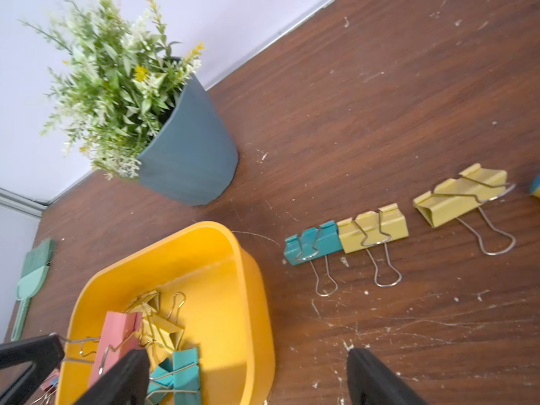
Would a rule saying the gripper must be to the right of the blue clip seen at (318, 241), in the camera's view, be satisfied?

No.

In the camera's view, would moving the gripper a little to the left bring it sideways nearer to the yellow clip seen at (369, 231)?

No.

